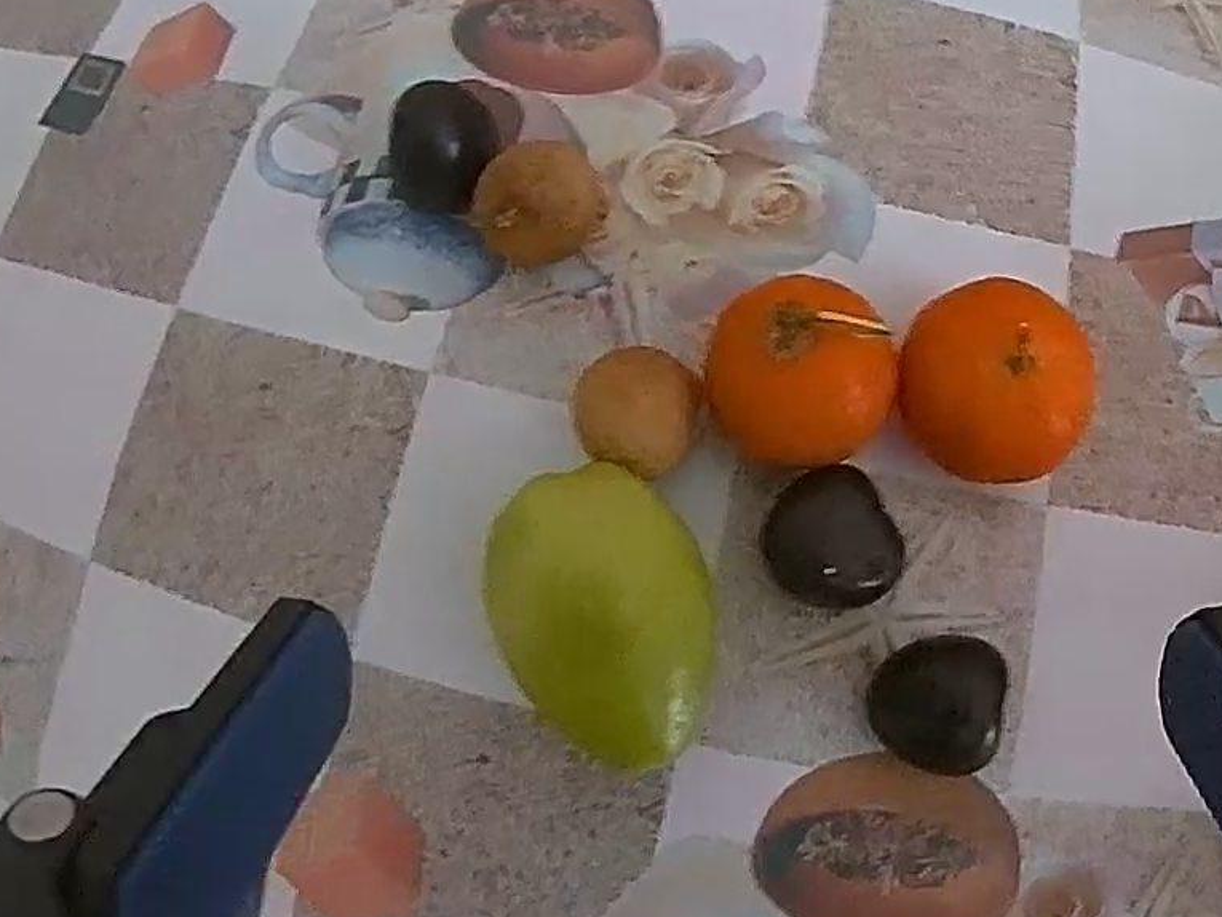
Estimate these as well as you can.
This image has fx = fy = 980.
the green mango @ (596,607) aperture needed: 0.038 metres.
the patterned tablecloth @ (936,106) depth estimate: 0.231 metres.
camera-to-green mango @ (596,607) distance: 0.150 metres.
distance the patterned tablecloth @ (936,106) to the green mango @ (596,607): 0.145 metres.
